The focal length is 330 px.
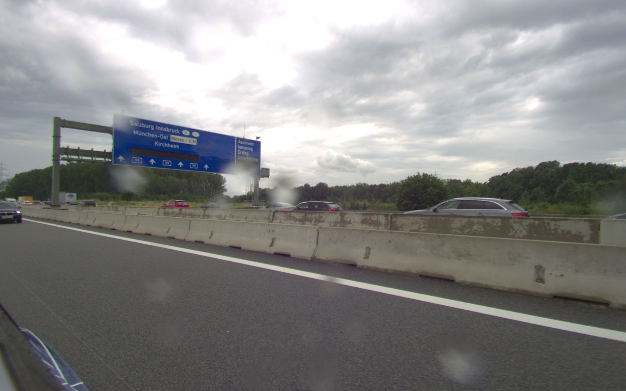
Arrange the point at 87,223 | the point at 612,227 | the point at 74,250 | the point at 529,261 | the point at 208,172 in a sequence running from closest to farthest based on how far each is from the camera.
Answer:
the point at 529,261, the point at 612,227, the point at 74,250, the point at 87,223, the point at 208,172

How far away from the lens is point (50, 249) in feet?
33.2

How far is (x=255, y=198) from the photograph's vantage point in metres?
54.3

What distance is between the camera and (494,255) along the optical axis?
17.4ft

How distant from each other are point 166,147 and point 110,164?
6711mm

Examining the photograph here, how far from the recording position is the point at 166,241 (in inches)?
459

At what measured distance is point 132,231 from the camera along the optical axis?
14.6 m

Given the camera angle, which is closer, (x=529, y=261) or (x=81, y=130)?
(x=529, y=261)

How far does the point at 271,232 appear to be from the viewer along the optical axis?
8.85m

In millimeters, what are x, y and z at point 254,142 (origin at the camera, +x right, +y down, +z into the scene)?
(-8590, -7991, 51858)

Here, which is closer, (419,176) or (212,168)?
(212,168)

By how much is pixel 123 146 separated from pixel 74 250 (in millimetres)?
31778

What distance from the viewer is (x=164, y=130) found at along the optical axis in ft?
134

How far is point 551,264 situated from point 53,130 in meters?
43.0

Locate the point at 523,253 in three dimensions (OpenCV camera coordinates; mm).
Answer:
(3347, 898, 5066)

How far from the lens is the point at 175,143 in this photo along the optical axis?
138ft

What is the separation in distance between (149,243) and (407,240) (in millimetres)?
8864

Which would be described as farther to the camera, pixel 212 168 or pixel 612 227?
pixel 212 168

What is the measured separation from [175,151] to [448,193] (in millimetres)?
42754

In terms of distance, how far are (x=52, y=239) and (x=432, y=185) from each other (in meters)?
53.6

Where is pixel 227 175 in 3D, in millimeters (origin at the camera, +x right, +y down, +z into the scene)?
(-11952, -2764, 47940)

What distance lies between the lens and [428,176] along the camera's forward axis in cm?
5764

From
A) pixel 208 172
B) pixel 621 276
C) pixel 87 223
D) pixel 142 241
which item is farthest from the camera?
pixel 208 172
